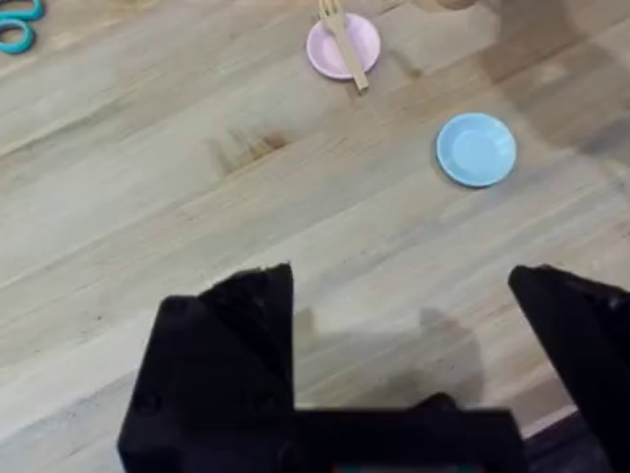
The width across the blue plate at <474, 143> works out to 7.9 cm.
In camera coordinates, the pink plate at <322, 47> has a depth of 52.4 cm.
